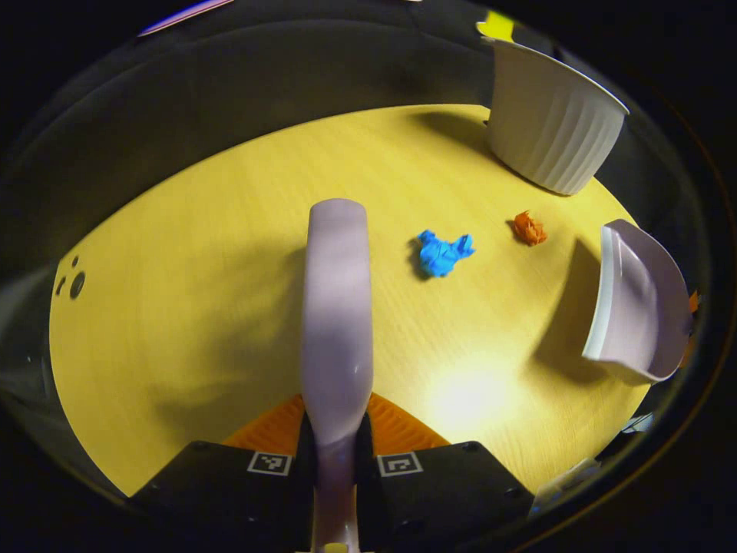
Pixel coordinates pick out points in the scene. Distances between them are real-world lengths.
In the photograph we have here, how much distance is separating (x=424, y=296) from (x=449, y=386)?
8.2 cm

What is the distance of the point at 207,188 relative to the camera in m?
0.241

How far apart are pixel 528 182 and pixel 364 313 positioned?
32.0 centimetres

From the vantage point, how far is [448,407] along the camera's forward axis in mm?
152

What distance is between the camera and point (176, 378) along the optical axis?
0.145 meters

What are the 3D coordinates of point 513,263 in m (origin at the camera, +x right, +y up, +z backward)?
(0.141, 0.015, -0.207)

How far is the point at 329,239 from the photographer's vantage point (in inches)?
4.96

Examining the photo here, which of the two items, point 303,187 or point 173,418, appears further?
point 303,187

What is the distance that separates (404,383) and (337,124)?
379 millimetres

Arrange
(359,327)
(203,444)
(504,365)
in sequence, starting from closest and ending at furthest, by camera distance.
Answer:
1. (203,444)
2. (359,327)
3. (504,365)

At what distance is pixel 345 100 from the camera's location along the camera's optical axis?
0.291 meters

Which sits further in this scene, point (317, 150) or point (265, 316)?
point (317, 150)

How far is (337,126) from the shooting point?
29.9 cm

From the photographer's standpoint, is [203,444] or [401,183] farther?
[401,183]

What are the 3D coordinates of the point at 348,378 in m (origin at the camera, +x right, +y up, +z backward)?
(-0.007, -0.047, -0.092)

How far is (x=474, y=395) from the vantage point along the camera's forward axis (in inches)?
6.16

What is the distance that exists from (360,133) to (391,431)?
36.4 centimetres

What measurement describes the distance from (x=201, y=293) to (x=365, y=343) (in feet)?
0.548

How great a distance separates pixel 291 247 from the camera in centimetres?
20.6

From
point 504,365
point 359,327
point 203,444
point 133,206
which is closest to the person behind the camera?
point 203,444

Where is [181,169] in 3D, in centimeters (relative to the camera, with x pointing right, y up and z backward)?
(-27.0, 18.8, -25.4)

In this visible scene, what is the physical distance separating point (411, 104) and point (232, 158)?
33.2 cm

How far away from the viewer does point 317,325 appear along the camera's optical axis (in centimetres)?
10.2
